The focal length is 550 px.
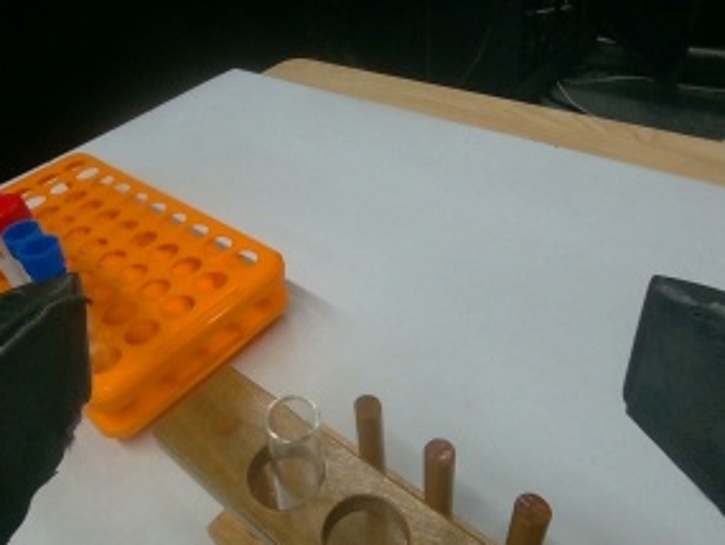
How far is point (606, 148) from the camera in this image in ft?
1.55

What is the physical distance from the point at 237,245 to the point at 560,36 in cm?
182.3

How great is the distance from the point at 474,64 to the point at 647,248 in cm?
133.1

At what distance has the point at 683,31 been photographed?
1.48 meters

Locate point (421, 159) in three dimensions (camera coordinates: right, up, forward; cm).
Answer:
(4.5, 9.1, 44.9)

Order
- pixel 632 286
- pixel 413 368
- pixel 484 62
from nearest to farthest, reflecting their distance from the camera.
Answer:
pixel 413 368
pixel 632 286
pixel 484 62

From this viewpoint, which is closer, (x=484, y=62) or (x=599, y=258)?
(x=599, y=258)

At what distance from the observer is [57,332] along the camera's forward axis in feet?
0.23

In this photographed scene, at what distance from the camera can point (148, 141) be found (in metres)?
0.53

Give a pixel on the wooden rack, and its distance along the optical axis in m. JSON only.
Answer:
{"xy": [237, 439], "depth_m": 0.169}

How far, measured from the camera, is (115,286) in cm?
29.0

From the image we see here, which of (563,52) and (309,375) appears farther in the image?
(563,52)

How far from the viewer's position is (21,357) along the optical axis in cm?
6.2

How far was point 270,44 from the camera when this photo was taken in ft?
4.64

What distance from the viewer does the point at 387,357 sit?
0.30 metres

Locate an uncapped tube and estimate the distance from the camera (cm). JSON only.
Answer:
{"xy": [296, 449], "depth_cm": 14.3}

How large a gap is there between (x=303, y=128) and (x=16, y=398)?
1.553 ft

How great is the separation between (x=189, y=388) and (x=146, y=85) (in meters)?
1.00

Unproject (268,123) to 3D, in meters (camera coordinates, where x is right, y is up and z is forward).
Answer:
(-0.092, 0.145, 0.528)
